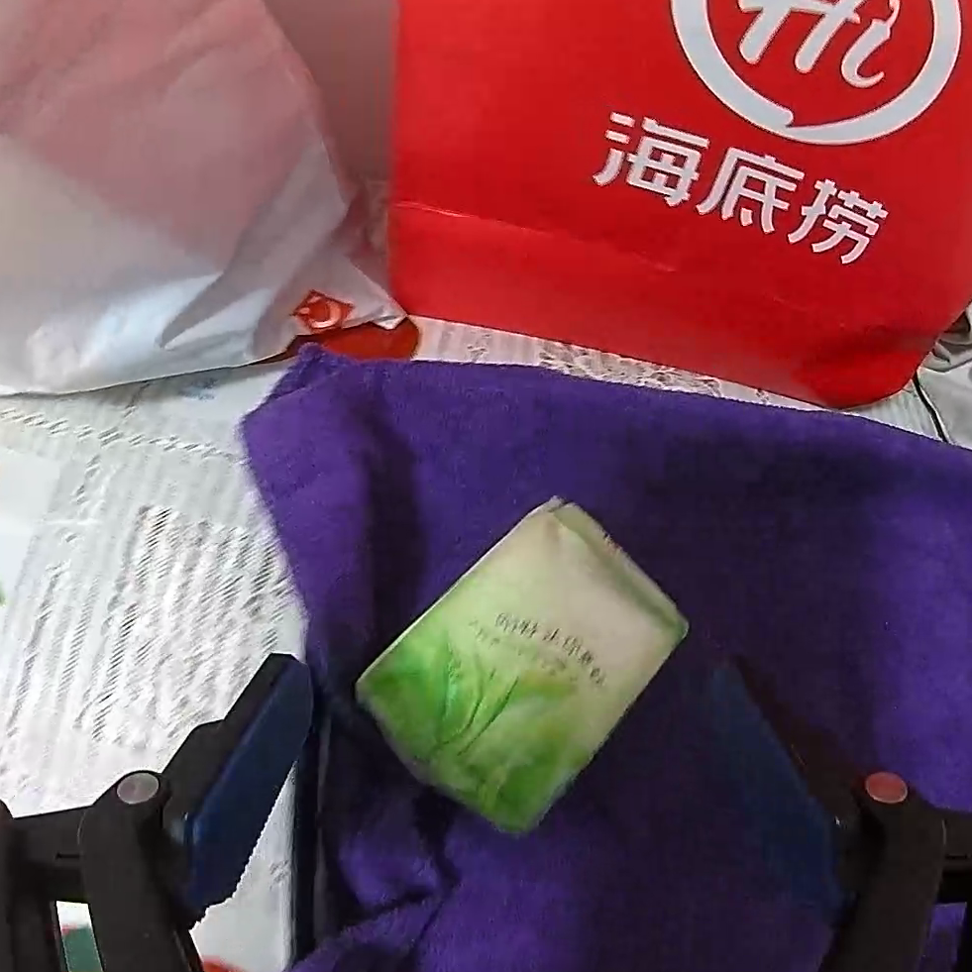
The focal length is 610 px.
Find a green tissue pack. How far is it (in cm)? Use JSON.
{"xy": [522, 672], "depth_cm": 14.0}
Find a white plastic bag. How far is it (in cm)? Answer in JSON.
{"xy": [56, 142], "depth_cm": 9.0}
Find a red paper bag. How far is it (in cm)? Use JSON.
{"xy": [720, 92], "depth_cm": 13.5}
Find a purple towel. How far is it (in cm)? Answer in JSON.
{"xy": [720, 528], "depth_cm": 20.0}
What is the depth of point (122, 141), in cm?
10.7
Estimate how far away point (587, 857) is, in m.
0.144
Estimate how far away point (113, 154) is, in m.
0.107
